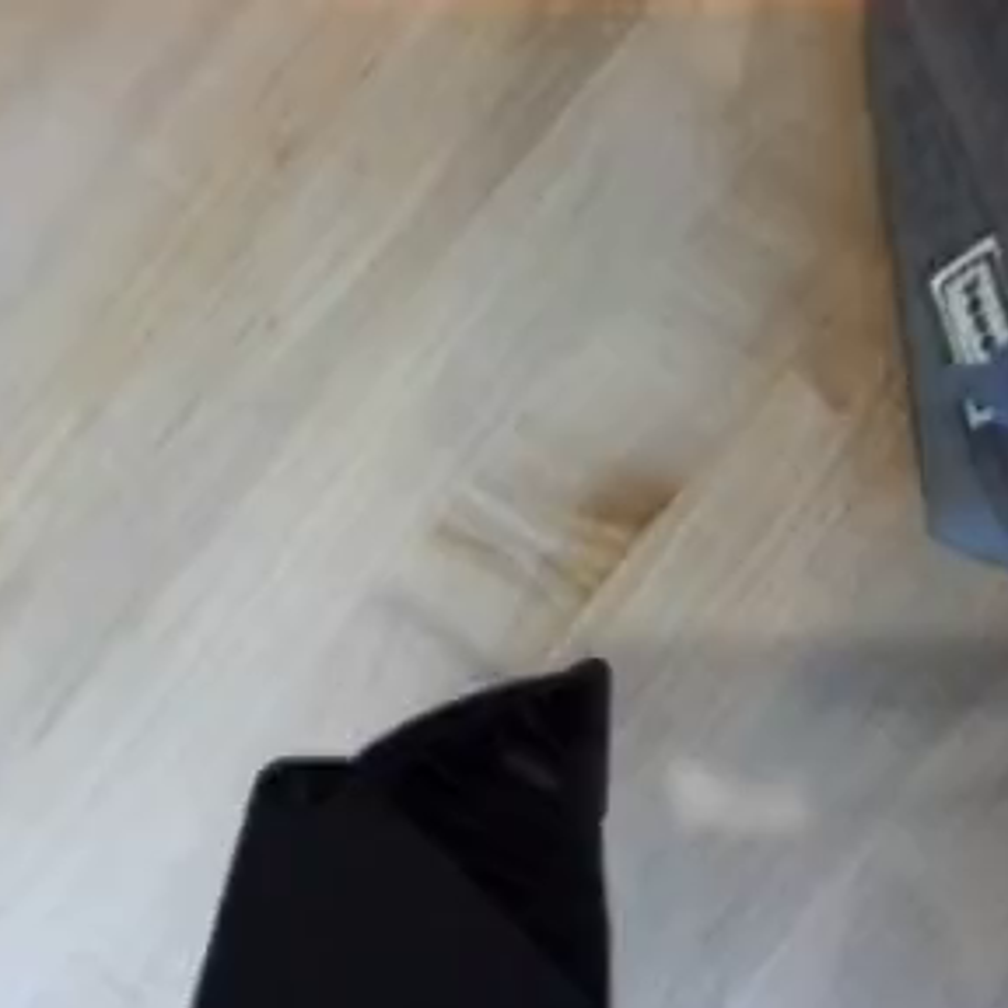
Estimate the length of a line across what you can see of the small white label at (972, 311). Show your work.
True size ~ 2.4 cm
Edges: (962, 253), (982, 360)
Size in pixels = sqrt((982 - 962)**2 + (360 - 253)**2) = 109 px
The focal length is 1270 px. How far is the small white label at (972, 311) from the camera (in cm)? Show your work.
Depth = focal length * true size / size in pixels = 1270 * 2.4 / 109 = 28.0 cm
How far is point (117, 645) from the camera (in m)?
0.34
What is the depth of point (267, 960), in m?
0.14
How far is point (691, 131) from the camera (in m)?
0.34
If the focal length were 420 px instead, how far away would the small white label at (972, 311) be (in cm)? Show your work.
Depth = focal length * true size / size in pixels = 420 * 2.4 / 109 = 9.2 cm
